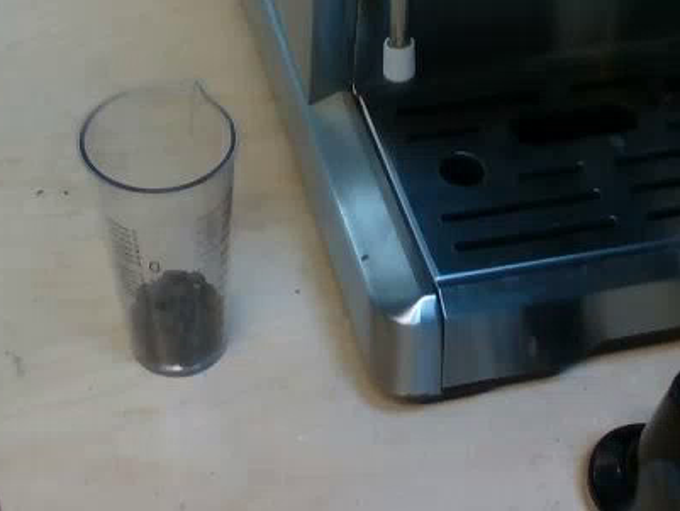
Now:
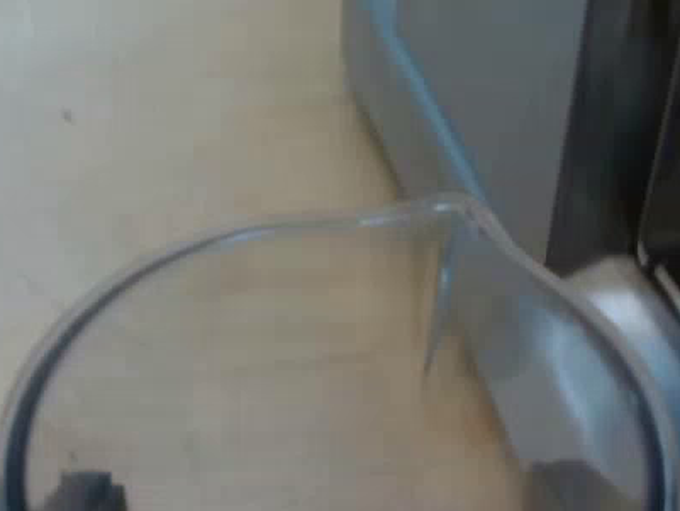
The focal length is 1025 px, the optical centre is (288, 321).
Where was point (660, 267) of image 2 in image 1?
[360, 96]
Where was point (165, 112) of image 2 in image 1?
out of view
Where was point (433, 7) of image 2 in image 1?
out of view
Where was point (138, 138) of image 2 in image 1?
[103, 10]
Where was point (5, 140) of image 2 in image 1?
[20, 9]
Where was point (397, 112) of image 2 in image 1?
[255, 5]
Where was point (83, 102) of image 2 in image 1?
out of view
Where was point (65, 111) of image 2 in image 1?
out of view
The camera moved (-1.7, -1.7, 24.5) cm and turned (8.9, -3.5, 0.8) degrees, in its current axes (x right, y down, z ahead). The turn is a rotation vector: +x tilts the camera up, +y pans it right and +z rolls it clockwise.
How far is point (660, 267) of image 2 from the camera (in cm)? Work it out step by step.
In image 1: (360, 96)
Lens distortion: small
Without the rotation = (360, 96) rotated by (-8.9, 3.5, -0.8) degrees = (419, 256)
Shift in x = 419 - 660 = -241 px
Pixels from centre = 419 - 288 = 131 px
Depth = (focal length * move right - pixels from centre * move ahead) / shift = (1025 * (-1.7) - 131 * 24.5) / (-241) = (-1742.5 - 3209.5) / (-241) = -4952 / (-241) = 20.5 cm
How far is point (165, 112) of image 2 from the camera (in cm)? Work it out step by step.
In image 1: out of view, so can't triangulate
Depth by eye ~ 36.1 cm
